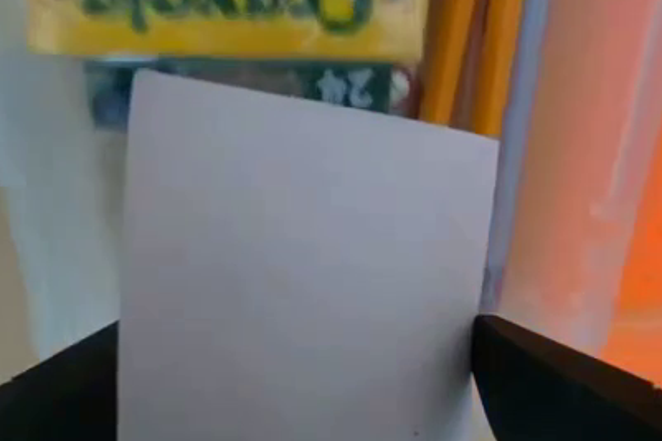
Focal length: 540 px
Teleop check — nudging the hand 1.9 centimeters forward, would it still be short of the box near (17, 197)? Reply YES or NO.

YES

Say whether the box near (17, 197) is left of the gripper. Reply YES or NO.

YES

